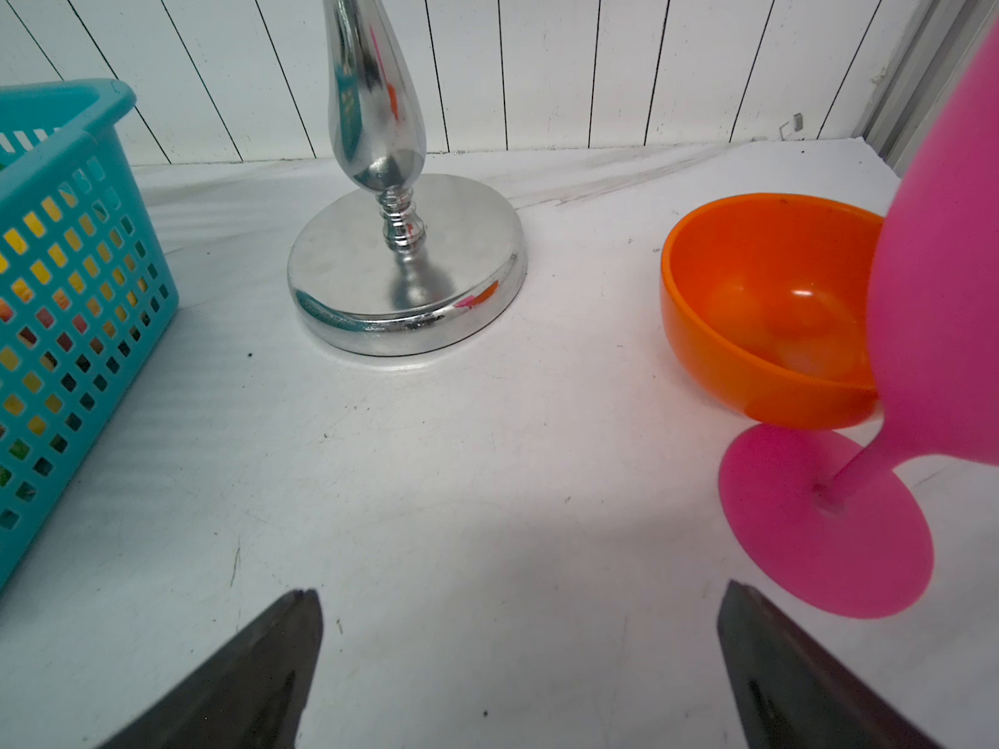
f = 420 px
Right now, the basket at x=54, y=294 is 0.23 m from the gripper tips.
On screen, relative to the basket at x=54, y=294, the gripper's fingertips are lower.
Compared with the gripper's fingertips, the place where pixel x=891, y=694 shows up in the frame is lower.
